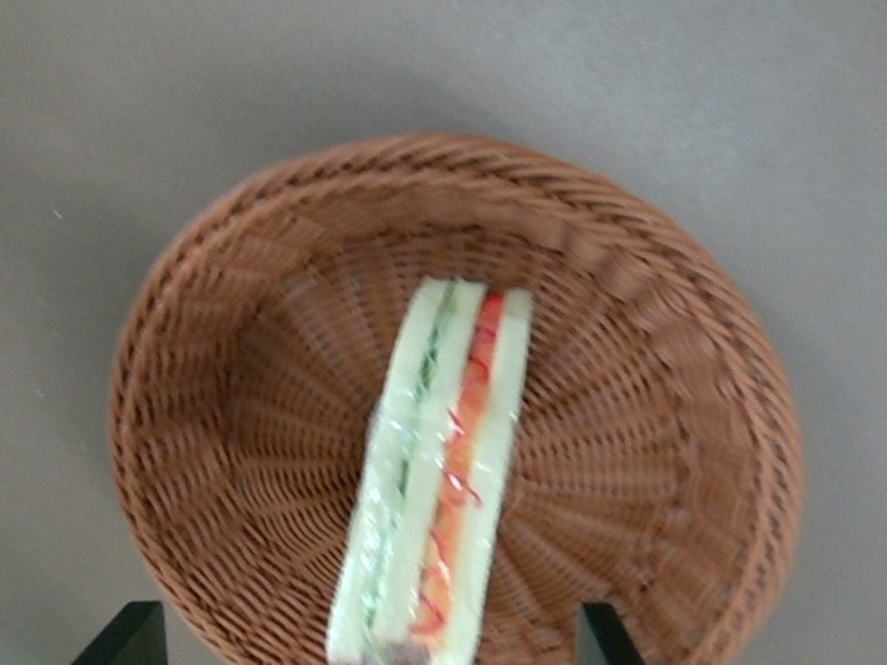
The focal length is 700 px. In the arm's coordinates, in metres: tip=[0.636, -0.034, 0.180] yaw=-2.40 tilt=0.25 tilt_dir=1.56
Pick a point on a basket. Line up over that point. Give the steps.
Basket: pixel (653, 498)
Spot straight below the gripper: (438, 446)
Offset right in the image: about 0.090 m
Offset up in the image: about -0.053 m
Image right, in the arm's axes = (cos(yaw), sin(yaw)) = (cos(-2.40), sin(-2.40)) = (-0.737, -0.675)
Image up, in the arm's axes = (-sin(yaw), cos(yaw)) = (0.675, -0.737)
Move = offset right * image right + offset up * image up = 0.090 * (-0.737, -0.675) + (-0.053) * (0.675, -0.737) = (-0.102, -0.022) m
Target = tip + move = (0.636, -0.034) + (-0.102, -0.022) = (0.534, -0.056) m
Distance to move = sqrt((-0.102)^2 + (-0.022)^2) = 0.104 m
Lined up before moving (within 0.02 m)? 0.104 >= 0.02, so no
